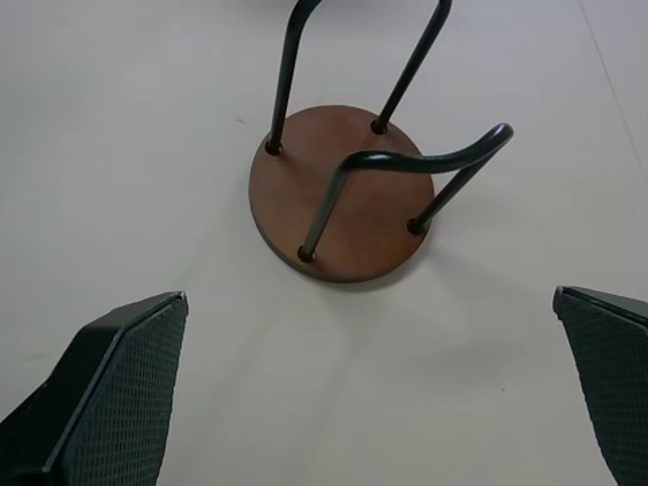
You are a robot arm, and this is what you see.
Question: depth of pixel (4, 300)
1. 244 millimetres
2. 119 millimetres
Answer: 1

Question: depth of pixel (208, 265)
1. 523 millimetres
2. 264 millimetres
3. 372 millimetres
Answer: 2

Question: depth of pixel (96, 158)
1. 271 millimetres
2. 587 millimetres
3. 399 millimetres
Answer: 1

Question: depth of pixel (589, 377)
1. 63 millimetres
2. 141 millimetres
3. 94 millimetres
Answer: 3

